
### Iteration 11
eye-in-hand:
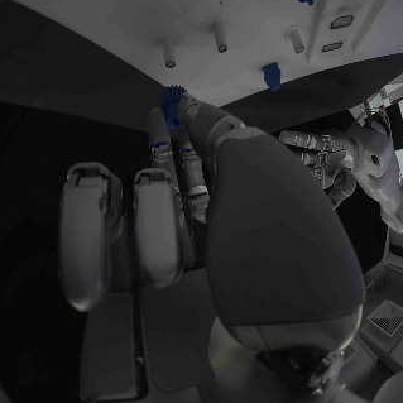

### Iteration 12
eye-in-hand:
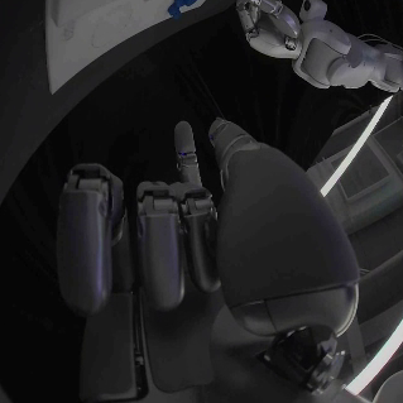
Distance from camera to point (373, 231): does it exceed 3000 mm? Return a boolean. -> False
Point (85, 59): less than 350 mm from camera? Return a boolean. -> True
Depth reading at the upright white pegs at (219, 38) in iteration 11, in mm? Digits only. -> 97
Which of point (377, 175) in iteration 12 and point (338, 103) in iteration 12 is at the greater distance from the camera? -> point (377, 175) in iteration 12
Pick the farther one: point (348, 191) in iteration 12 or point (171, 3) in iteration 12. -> point (348, 191) in iteration 12
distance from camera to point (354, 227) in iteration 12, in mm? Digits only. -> 1561
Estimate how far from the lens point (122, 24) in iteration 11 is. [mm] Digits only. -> 78
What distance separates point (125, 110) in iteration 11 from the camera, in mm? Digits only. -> 189
